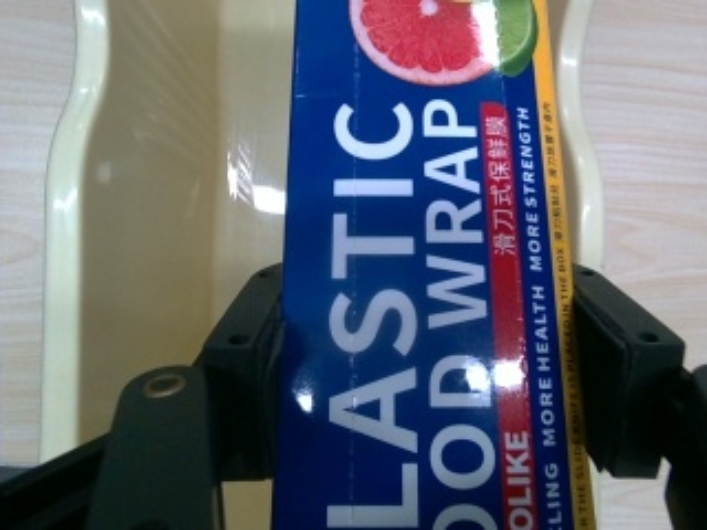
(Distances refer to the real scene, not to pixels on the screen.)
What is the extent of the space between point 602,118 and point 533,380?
299mm

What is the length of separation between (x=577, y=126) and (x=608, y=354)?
0.384ft

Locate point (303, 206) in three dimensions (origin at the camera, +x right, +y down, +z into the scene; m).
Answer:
(-0.009, -0.010, 0.087)

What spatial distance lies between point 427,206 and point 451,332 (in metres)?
0.023

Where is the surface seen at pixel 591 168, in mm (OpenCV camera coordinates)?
(80, -32, 157)

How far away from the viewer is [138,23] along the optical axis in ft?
0.588

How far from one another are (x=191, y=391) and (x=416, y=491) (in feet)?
0.125

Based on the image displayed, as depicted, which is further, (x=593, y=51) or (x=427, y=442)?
(x=593, y=51)

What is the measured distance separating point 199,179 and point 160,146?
0.202 feet

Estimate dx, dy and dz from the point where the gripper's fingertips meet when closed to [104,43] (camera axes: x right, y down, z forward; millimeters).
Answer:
(-94, -78, 42)

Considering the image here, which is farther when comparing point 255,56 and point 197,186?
point 255,56

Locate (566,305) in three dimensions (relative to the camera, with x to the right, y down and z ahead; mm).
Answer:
(37, 7, 82)

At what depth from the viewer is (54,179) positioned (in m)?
0.139

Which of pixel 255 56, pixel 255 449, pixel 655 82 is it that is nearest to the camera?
pixel 255 449

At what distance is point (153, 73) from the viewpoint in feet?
0.637

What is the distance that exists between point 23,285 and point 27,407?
0.072m

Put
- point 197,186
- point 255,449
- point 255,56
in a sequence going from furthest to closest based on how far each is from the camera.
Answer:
point 255,56 > point 197,186 > point 255,449

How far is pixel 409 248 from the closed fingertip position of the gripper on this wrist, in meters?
0.031

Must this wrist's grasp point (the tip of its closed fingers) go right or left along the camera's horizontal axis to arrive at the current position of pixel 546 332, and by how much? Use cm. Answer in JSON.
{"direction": "right", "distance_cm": 1.8}

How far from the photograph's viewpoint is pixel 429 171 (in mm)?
86

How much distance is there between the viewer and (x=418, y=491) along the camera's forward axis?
0.075 metres

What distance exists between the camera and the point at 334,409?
0.260 ft

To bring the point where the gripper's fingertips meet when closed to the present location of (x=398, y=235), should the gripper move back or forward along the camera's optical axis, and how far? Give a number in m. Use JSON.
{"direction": "back", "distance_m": 0.028}

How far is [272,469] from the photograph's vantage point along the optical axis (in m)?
0.078

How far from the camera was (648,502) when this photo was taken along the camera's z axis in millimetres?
329

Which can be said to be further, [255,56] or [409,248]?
[255,56]

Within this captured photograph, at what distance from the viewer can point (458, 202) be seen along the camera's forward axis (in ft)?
0.279
